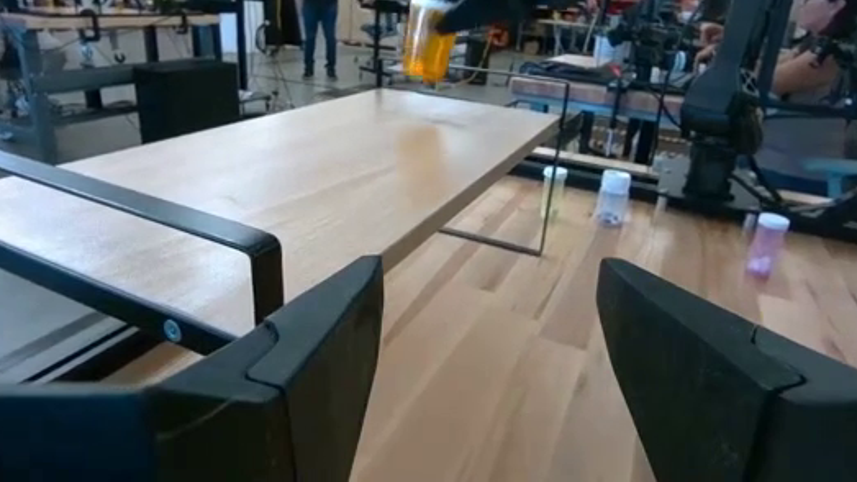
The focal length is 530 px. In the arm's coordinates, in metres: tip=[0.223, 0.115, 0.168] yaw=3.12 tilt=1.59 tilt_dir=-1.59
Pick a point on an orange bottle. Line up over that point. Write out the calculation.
Orange bottle: at (428, 40)
Where the gripper would land: below the picture
Error right in the picture: about -0.033 m
Error up in the picture: about 0.389 m
Picture right, in the arm's axes = (cos(yaw), sin(yaw)) = (cos(3.12), sin(3.12)) = (-1.000, 0.022)
Picture up, in the arm's axes = (-sin(yaw), cos(yaw)) = (-0.022, -1.000)
Move = error right * picture right + error up * picture up = -0.033 * (-1.000, 0.022) + 0.389 * (-0.022, -1.000) = (0.024, -0.390) m
New position = tip + move = (0.223, 0.115) + (0.024, -0.390) = (0.247, -0.275) m
Length of the move = sqrt(0.024^2 + (-0.390)^2) = 0.391 m
Lined up before moving (within 0.02 m)? 0.391 >= 0.02, so no
